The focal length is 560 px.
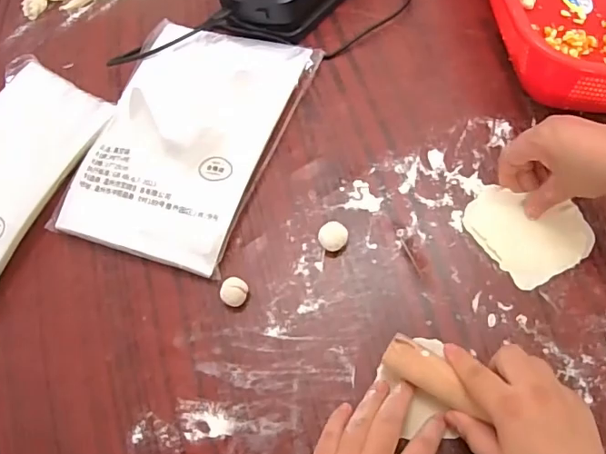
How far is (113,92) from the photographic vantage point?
56.3cm

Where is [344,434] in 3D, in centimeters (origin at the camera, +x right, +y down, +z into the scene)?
(2.6, 14.1, 36.4)

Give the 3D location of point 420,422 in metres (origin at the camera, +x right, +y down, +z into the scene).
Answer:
(0.084, 0.143, 0.385)

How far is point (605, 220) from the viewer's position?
0.450m

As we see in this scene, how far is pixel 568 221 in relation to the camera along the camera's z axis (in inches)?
17.72

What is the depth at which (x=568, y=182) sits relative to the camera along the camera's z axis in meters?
0.407

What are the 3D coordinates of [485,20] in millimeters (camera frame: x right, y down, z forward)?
(184, -226, 551)

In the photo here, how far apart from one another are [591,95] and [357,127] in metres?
0.218

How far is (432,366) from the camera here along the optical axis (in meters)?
0.384

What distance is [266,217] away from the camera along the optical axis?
1.560 feet

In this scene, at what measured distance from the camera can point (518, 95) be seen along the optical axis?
511 mm

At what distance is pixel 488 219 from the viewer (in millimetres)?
457

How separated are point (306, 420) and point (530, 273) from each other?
21.4 cm

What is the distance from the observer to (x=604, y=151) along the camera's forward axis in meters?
0.366
